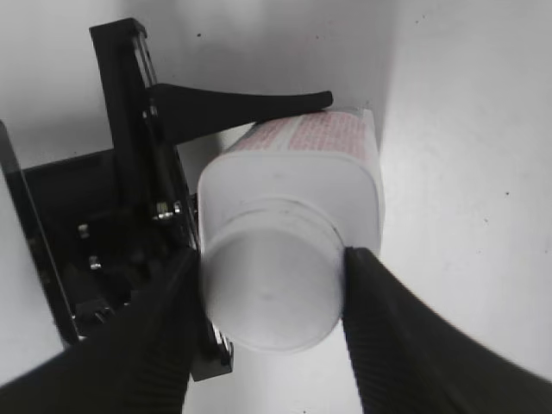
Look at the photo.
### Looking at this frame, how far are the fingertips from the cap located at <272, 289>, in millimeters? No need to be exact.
Around 16mm, I'd say.

